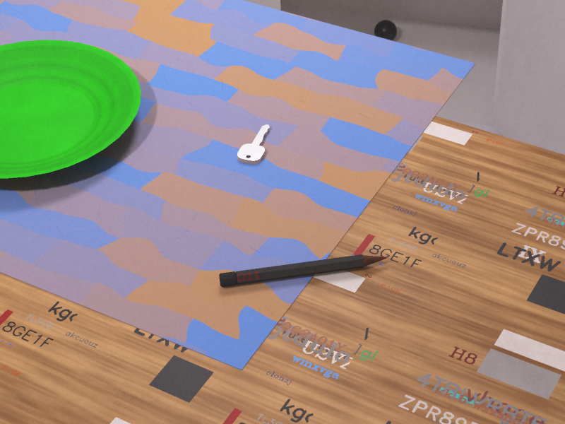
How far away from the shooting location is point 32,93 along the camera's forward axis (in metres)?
1.080

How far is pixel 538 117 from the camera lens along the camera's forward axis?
201.0 cm

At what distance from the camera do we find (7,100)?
1.073 m

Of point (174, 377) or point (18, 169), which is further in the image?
point (18, 169)

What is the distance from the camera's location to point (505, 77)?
209.5 centimetres

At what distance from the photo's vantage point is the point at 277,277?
89.7 centimetres

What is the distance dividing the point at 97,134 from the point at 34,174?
0.076 m

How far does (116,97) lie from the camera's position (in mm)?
1055

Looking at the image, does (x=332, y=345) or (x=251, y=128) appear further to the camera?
(x=251, y=128)

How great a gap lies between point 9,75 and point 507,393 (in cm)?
52.8

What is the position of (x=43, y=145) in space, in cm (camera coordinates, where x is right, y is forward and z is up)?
(-19.5, 102.5, 5.4)

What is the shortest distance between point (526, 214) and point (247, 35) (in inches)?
13.11

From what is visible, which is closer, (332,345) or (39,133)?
(332,345)

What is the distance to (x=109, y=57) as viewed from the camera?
3.567 feet

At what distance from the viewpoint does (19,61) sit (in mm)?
1100

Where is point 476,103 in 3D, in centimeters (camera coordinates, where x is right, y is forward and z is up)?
(34.2, 222.2, 19.1)

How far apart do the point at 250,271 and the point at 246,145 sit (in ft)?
0.500

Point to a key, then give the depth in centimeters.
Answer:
(253,149), 101.1 centimeters
